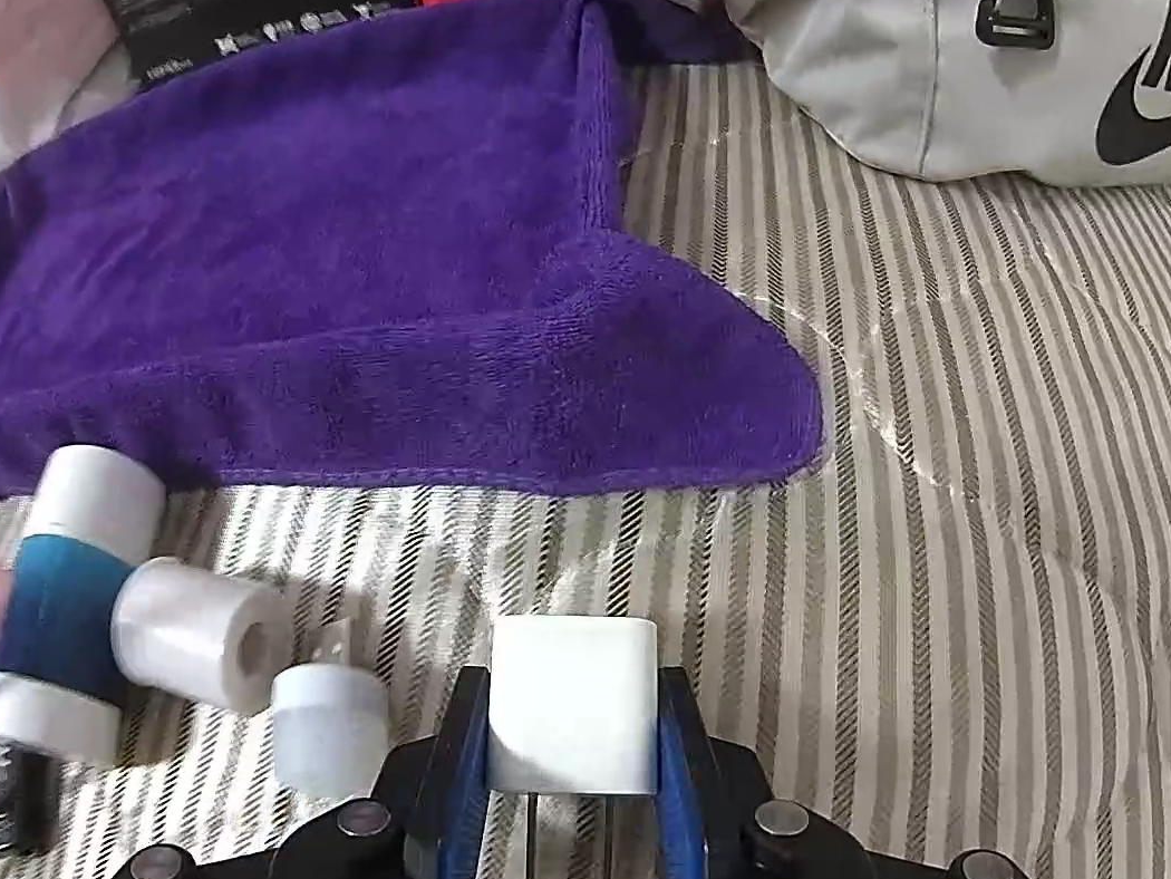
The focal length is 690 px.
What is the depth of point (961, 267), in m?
0.175
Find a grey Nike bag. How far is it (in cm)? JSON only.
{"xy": [964, 32], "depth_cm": 13.6}
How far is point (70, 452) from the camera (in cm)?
13.8
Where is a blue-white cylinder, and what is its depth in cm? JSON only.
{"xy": [54, 697], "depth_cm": 11.4}
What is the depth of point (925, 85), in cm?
15.6
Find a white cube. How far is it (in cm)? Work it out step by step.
Location: (573, 682)
Opposite edges: (571, 793), (574, 617)
Span in the image = sqrt((574 - 571)^2 + (793 - 617)^2) = 176 px
Physical span ≈ 2.8 cm
Depth = focal length * physical span / span in the image = 690 * 2.8 / 176 = 11.0 cm
